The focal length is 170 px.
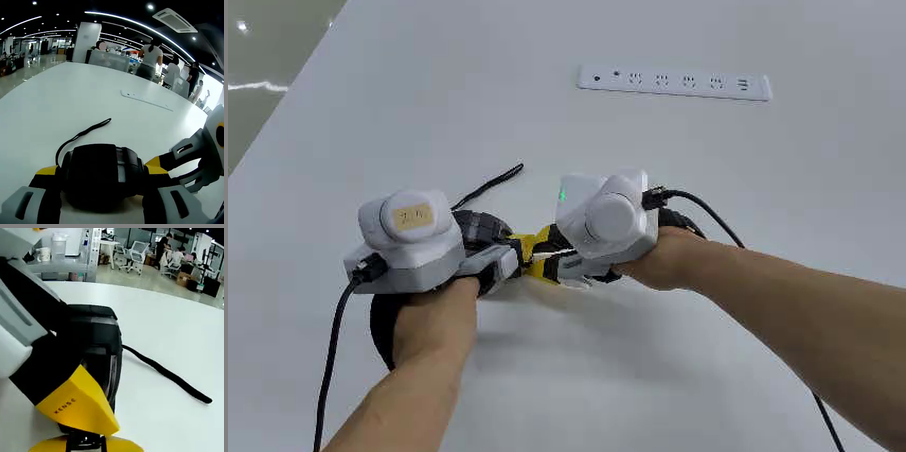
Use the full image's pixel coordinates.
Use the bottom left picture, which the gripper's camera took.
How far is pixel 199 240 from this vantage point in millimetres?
4391

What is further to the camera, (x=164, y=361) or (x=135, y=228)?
(x=135, y=228)

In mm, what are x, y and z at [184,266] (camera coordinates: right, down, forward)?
(2108, -2100, 4207)

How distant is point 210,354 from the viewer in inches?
10.81

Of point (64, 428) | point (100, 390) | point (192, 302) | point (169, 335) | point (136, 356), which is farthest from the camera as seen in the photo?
point (192, 302)

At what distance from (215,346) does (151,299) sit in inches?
8.08

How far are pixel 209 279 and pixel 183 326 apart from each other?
4709mm

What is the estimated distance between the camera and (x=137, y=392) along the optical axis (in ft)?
0.579

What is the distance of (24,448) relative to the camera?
10.3cm

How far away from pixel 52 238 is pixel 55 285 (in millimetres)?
613

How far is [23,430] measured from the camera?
11.5 cm

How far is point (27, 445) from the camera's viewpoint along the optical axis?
0.106 meters

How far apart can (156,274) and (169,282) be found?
0.612 meters

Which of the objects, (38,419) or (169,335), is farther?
(169,335)

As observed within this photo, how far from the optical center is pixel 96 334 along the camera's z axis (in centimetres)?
10.6

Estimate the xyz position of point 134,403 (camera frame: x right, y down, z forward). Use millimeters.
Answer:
(24, 64, 164)

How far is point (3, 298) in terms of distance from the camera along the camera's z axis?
0.216 feet

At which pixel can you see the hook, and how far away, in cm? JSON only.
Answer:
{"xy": [85, 438], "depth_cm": 11.3}
